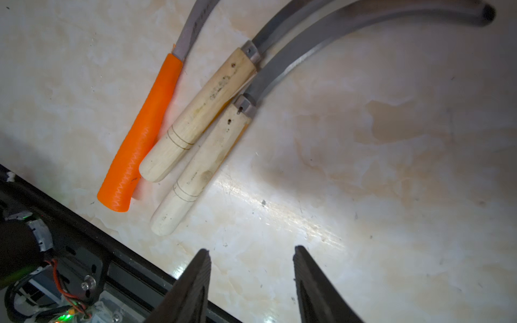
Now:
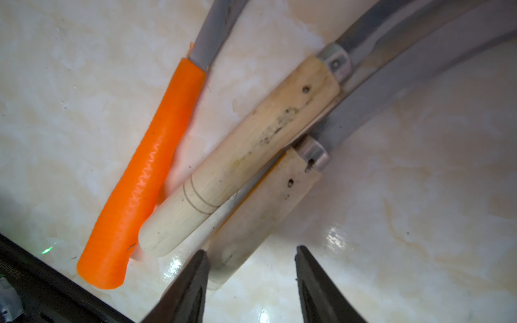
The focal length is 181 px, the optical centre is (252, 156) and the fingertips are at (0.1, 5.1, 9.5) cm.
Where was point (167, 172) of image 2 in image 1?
[159, 128]
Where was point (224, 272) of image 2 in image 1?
[192, 184]
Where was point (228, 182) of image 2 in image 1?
[193, 124]
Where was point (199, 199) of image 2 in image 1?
[176, 135]
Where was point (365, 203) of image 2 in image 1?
[283, 142]
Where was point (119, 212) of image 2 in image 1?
[128, 154]
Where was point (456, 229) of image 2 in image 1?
[338, 154]
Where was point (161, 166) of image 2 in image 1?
[155, 124]
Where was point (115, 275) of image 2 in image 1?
[123, 201]
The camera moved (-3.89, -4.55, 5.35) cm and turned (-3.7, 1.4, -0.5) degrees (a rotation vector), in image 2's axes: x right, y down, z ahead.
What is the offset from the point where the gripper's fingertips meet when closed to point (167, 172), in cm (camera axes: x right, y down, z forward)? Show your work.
In image 1: (159, 128)
Lens distortion: small
Corrected for the turn = (159, 128) rotated by (3.7, -1.4, 0.5) degrees = (152, 115)
Disparity in y = 115 - 172 = -57 px
Pixels from centre = 115 - 156 = -41 px
Depth = (focal length * move down - pixels from centre * move ahead) / disparity = (181 * (-4.55) - (-41) * 5.35) / (-57) = (-823.55 - (-219.35)) / (-57) = -604.2 / (-57) = 10.6 cm
Right of the camera = (x - centre x) * depth / focal length = (167 - 252) * 10.6 / 181 = -5.0 cm
Down from the camera = (y - centre y) * depth / focal length = (172 - 156) * 10.6 / 181 = 0.9 cm
From the fingertips = (right, down, depth) - fingertips = (-5.0, 0.9, 10.6) - (0.1, 5.1, 9.5) = (-5.1, -4.2, 1.1) cm
Is that point where the fingertips would close? no
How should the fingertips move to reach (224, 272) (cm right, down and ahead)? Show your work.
In image 1: (192, 184)
Lens distortion: small
Corrected for the turn = (192, 184) rotated by (3.7, -1.4, 0.5) degrees = (187, 172)
Disparity in y = 172 - 272 = -100 px
Pixels from centre = 172 - 156 = 16 px
Depth = (focal length * move down - pixels from centre * move ahead) / disparity = (181 * (-4.55) - 16 * 5.35) / (-100) = (-823.55 - 85.6) / (-100) = -909.15 / (-100) = 9.1 cm
Right of the camera ~ -1.4 cm
Down from the camera ~ 5.4 cm
From the fingertips = (right, down, depth) - fingertips = (-1.4, 5.4, 9.1) - (0.1, 5.1, 9.5) = (-1.5, 0.3, -0.4) cm
Is that point where the fingertips would close? yes
